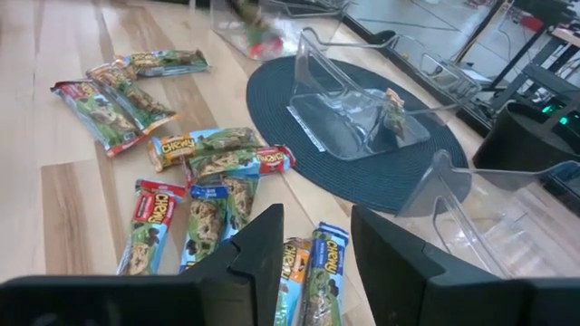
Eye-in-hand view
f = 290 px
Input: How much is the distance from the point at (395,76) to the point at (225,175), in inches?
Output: Looks like 20.1 inches.
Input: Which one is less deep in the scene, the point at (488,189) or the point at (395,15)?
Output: Should be the point at (488,189).
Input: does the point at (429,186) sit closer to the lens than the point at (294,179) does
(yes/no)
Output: yes
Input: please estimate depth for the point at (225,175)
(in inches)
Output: Depth: 11.8 inches.
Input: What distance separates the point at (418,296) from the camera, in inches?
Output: 2.4 inches from the camera.
